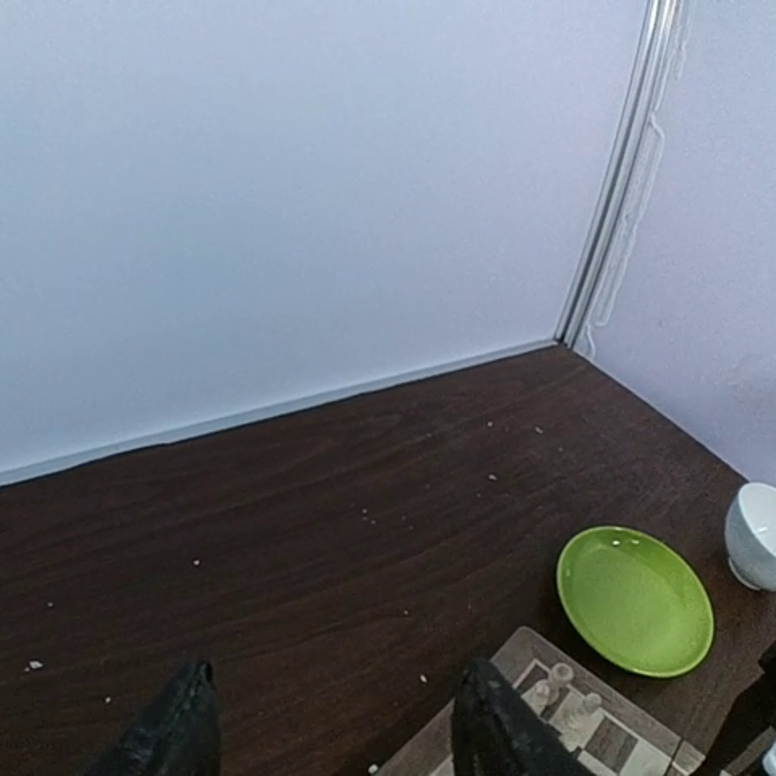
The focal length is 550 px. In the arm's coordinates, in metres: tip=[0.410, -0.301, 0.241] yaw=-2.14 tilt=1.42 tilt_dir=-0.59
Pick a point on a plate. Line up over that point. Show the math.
Plate: at (636, 598)
Spot straight below the gripper: below the picture
Error right in the picture: about 0.274 m
Error up in the picture: about 0.185 m
Picture right, in the arm's axes = (cos(yaw), sin(yaw)) = (cos(-2.14), sin(-2.14)) = (-0.539, -0.842)
Picture up, in the arm's axes = (-sin(yaw), cos(yaw)) = (0.842, -0.539)
Move = error right * picture right + error up * picture up = 0.274 * (-0.539, -0.842) + 0.185 * (0.842, -0.539) = (0.008, -0.330) m
Target = tip + move = (0.410, -0.301) + (0.008, -0.330) = (0.418, -0.631) m
Length of the move = sqrt(0.008^2 + (-0.330)^2) = 0.330 m
Lined up already (within 0.02 m)? 0.330 >= 0.02, so no
